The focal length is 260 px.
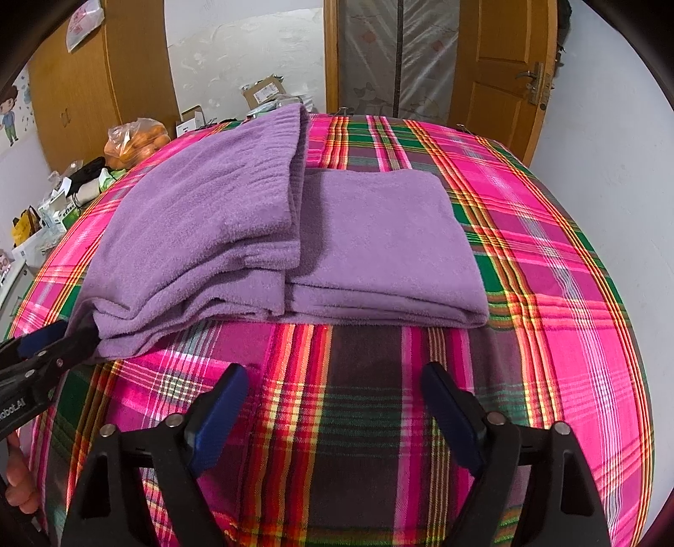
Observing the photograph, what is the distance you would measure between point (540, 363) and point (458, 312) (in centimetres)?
6.9

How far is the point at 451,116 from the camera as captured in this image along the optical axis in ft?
4.332

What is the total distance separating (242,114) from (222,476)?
1.710m

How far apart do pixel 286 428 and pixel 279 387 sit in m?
0.022

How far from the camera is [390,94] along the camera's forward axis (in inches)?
52.12

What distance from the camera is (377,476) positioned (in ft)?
0.303

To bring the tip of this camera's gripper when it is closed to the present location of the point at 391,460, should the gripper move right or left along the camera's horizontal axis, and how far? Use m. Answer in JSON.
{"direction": "right", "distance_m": 0.025}

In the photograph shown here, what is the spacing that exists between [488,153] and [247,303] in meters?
0.461

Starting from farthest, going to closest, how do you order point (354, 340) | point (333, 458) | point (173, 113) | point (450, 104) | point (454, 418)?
1. point (450, 104)
2. point (173, 113)
3. point (354, 340)
4. point (333, 458)
5. point (454, 418)

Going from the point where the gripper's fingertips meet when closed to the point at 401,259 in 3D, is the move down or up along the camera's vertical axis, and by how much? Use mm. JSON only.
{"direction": "up", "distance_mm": 56}

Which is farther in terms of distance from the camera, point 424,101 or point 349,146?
point 424,101

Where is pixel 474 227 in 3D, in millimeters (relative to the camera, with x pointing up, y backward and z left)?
(60, -198, -123)

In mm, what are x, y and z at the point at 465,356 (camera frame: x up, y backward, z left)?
(-34, -127, -72)

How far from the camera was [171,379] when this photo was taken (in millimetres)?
119

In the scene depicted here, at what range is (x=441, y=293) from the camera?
4.98 inches

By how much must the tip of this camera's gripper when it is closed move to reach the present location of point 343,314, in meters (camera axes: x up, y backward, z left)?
(0.026, -0.005, -0.003)

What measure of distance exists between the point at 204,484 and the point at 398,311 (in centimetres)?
13.2

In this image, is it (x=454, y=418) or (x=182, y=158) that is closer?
(x=454, y=418)

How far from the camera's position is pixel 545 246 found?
18.7 centimetres

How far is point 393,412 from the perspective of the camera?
11.1 centimetres

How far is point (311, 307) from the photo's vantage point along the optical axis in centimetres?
13.3

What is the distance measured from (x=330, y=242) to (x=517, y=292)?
13.7cm

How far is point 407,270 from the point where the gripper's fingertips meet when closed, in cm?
6.3

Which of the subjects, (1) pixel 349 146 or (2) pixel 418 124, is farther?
(2) pixel 418 124

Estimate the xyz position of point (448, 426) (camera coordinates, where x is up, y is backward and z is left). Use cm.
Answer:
(-4.8, -8.0, -4.2)

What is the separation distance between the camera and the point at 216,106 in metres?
1.148

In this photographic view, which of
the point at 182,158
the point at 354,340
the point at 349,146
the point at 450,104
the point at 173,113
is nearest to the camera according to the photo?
the point at 354,340
